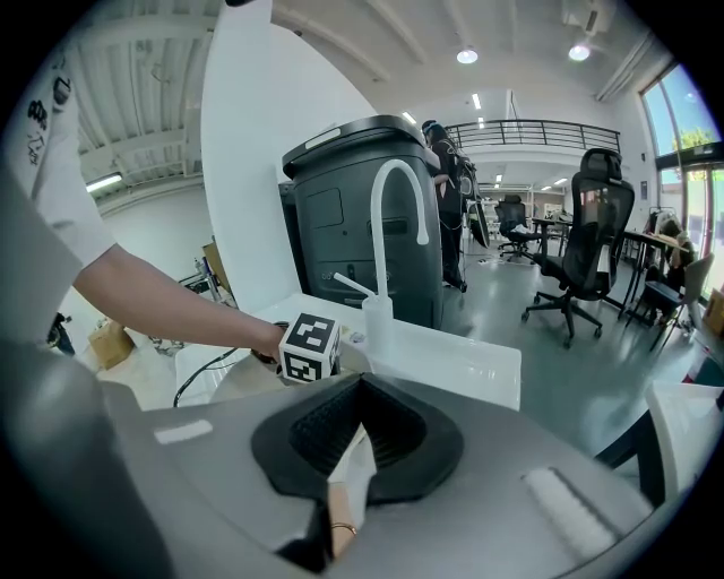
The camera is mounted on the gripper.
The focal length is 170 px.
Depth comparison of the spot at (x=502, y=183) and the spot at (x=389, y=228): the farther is the spot at (x=502, y=183).
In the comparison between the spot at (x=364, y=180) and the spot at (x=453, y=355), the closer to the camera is the spot at (x=453, y=355).
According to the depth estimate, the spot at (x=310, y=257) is 66.8 cm from the camera.
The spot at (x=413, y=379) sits 26.9 cm from the camera.
